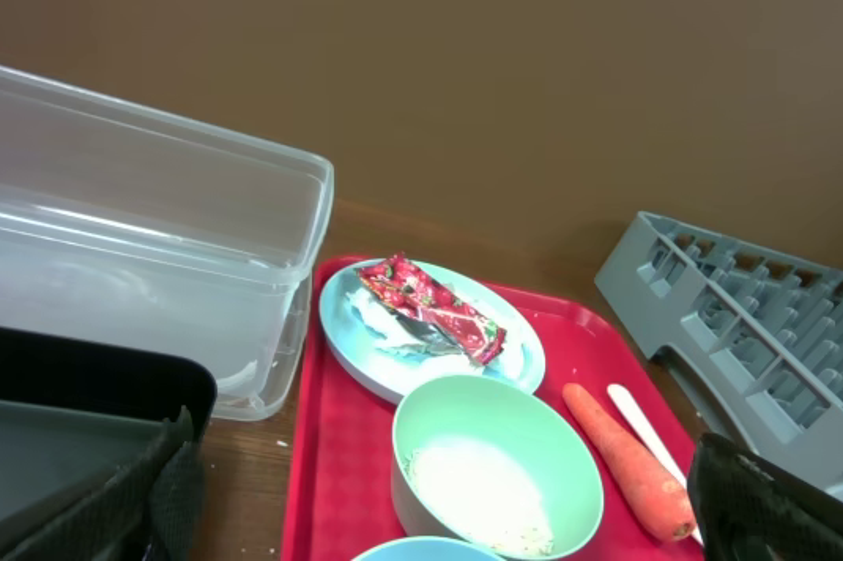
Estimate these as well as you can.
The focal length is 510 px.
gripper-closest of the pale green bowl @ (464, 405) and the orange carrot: the pale green bowl
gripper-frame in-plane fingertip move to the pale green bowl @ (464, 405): right 0.4 inches, down 5.3 inches
